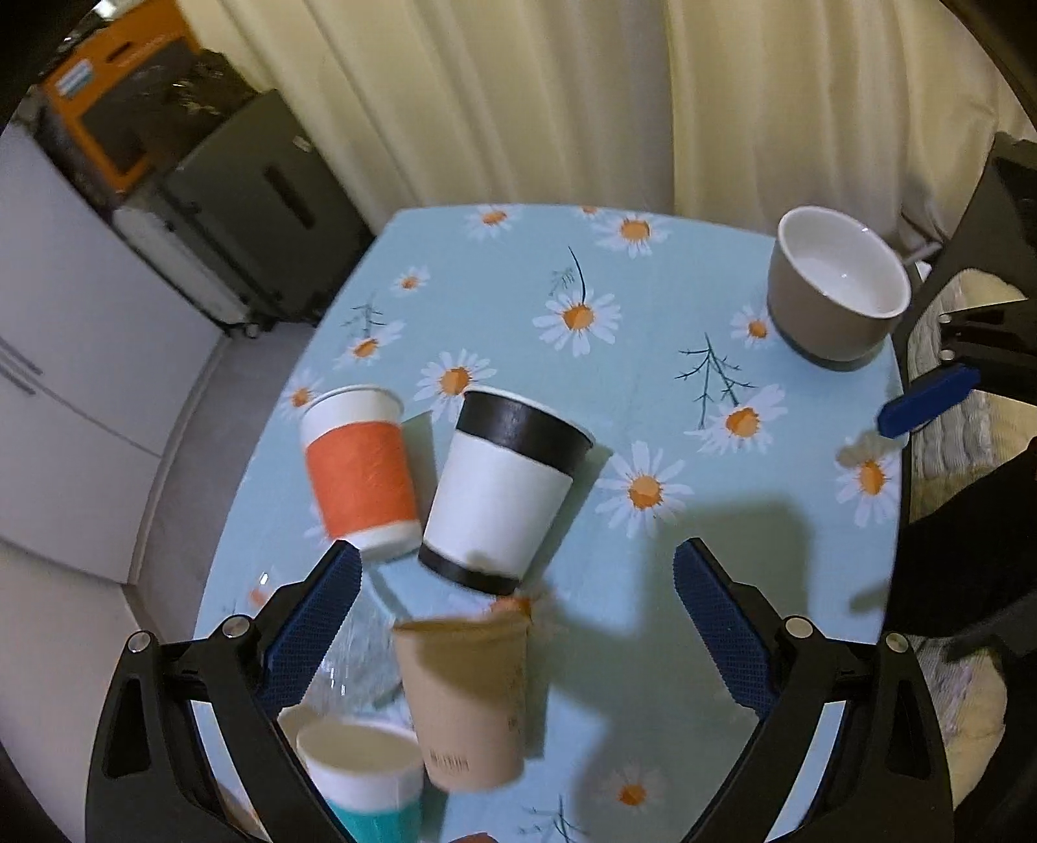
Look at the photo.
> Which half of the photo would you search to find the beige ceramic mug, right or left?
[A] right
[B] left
[A] right
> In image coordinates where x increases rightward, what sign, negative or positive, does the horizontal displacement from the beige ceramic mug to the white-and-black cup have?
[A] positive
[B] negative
[B] negative
